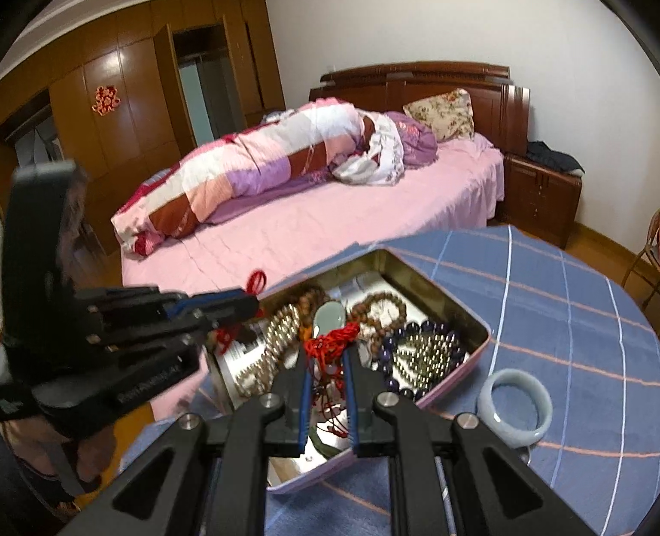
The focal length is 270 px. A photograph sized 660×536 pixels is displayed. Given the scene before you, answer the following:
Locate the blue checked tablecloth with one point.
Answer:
(569, 316)

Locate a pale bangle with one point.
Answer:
[515,408]

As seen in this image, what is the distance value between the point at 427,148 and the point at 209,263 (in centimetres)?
103.8

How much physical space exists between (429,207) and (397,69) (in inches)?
62.73

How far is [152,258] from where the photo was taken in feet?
2.491

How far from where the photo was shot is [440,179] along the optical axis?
0.953 meters

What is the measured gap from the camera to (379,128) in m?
1.032

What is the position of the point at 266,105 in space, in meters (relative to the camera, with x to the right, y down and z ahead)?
(-0.724, -1.921, 2.610)

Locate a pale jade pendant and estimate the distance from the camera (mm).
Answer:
(327, 318), 133 mm

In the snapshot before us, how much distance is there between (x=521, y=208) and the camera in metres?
1.284

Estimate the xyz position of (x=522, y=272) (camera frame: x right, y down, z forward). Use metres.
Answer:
(0.241, 0.002, 0.265)

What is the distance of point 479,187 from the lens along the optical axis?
0.998 meters

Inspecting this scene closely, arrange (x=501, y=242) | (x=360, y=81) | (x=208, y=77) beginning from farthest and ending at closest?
1. (x=208, y=77)
2. (x=360, y=81)
3. (x=501, y=242)

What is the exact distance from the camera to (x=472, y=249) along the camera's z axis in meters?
0.311

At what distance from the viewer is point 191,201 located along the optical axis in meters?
0.770

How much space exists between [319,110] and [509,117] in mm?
1226

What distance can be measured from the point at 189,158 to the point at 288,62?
2504 millimetres

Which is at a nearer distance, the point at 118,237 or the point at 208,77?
the point at 118,237

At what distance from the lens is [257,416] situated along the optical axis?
66 mm

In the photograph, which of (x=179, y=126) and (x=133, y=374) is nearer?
(x=133, y=374)
